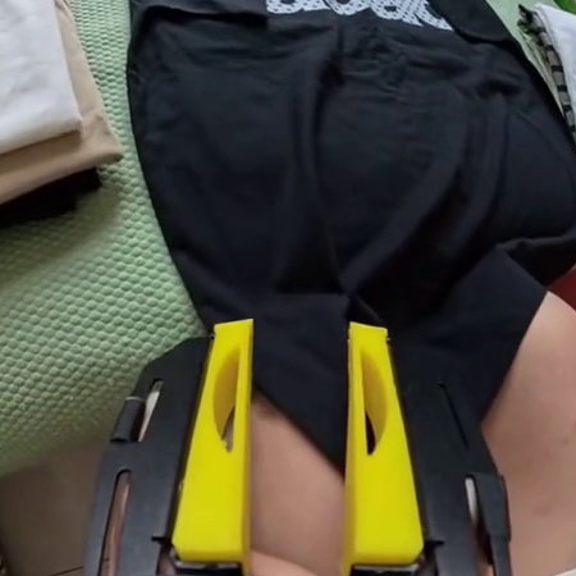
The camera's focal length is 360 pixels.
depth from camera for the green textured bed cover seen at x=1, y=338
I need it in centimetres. That's 22.7 cm.
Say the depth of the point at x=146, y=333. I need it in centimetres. About 27.3 cm from the camera.
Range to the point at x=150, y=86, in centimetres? Its depth is about 30.3 cm.
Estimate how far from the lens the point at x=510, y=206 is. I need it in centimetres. The point at x=510, y=206 sits about 40.0 cm away.
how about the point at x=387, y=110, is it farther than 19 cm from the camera Yes.
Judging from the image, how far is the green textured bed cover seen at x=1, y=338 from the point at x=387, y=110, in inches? Straight line: 17.1 in.
